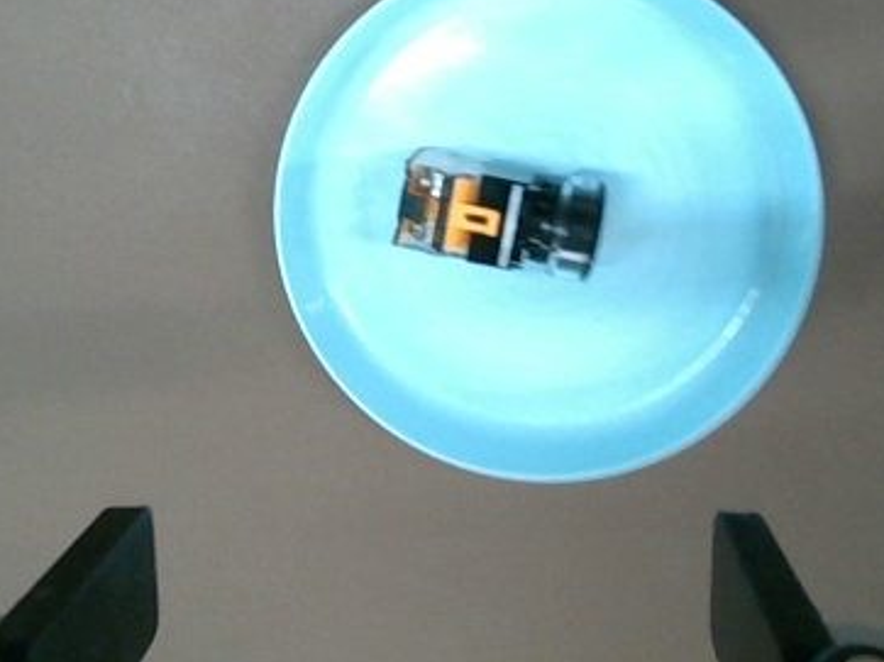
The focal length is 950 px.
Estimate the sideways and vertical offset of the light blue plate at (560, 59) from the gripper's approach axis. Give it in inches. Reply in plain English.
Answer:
It's 1.3 inches right and 3.8 inches up.
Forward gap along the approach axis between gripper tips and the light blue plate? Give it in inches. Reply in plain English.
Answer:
Approx. 6.4 inches.
